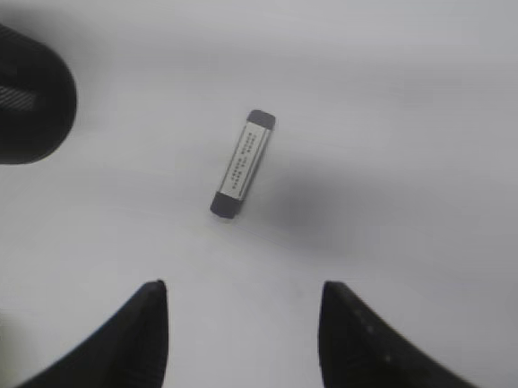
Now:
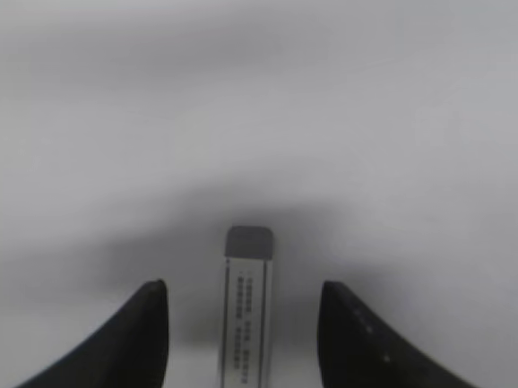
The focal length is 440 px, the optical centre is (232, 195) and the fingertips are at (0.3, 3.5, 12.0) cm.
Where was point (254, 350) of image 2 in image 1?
[244, 172]
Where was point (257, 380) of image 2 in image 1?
[241, 188]
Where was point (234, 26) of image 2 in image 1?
out of view
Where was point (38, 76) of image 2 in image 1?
out of view
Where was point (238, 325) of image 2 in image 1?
[240, 157]
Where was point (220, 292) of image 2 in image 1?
[237, 138]
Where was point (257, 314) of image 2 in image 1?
[252, 155]
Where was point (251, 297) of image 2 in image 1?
[252, 145]
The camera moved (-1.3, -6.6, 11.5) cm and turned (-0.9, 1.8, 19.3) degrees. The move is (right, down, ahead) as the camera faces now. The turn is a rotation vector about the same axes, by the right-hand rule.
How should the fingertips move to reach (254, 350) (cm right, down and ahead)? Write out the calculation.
Match in image 1: (244, 172)
Lens distortion: small
Without the rotation = (244, 172) rotated by (0.9, -1.8, -19.3) degrees = (221, 165)
Parallax in y = 165 − 350 = -185 px
Pixels from centre = 165 − 195 = -30 px
Depth = (focal length × move down − pixels from centre × move ahead) / parallax = (440 × (-6.6) − (-30) × 11.5) / (-185) = (-2904 − (-345)) / (-185) = -2559 / (-185) = 13.8 cm
Right of the camera = (x − centre x) × depth / focal length = (254 − 232) × 13.8 / 440 = 0.7 cm
Down from the camera = (y − centre y) × depth / focal length = (350 − 195) × 13.8 / 440 = 4.9 cm
Offset = (right, down, depth) − fingertips = (0.7, 4.9, 13.8) − (0.3, 3.5, 12.0) = (0.4, 1.4, 1.8) cm
If I closed now, would that point be between the fingertips? no
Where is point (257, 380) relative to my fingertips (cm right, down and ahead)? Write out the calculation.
Match in image 1: (241, 188)
Lens distortion: small
Without the rotation = (241, 188) rotated by (0.9, -1.8, -19.3) degrees = (223, 181)
Parallax in y = 181 − 380 = -199 px
Pixels from centre = 181 − 195 = -14 px
Depth = (focal length × move down − pixels from centre × move ahead) / parallax = (440 × (-6.6) − (-14) × 11.5) / (-199) = (-2904 − (-161)) / (-199) = -2743 / (-199) = 13.8 cm
Right of the camera = (x − centre x) × depth / focal length = (257 − 232) × 13.8 / 440 = 0.8 cm
Down from the camera = (y − centre y) × depth / focal length = (380 − 195) × 13.8 / 440 = 5.8 cm
Offset = (right, down, depth) − fingertips = (0.8, 5.8, 13.8) − (0.3, 3.5, 12.0) = (0.5, 2.3, 1.8) cm
If I closed now, would that point be between the fingertips? no
